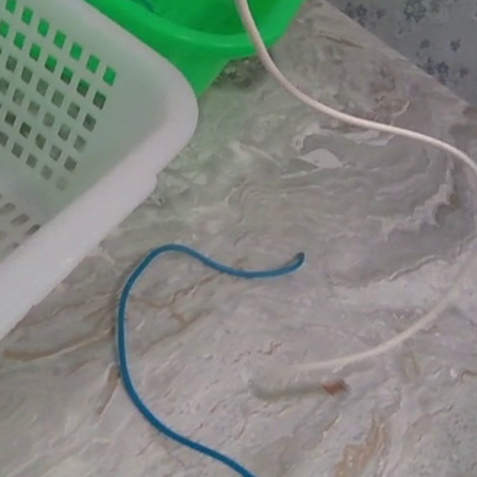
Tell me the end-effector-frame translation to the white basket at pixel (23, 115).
0.109 meters left, 0.035 meters down, 0.206 meters forward
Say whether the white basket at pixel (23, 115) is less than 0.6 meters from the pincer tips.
yes
